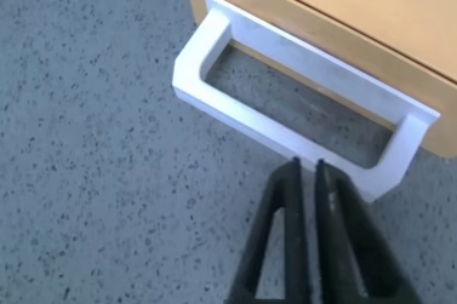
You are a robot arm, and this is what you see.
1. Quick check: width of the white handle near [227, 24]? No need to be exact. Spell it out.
six centimetres
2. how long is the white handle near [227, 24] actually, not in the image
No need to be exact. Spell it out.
fifteen centimetres
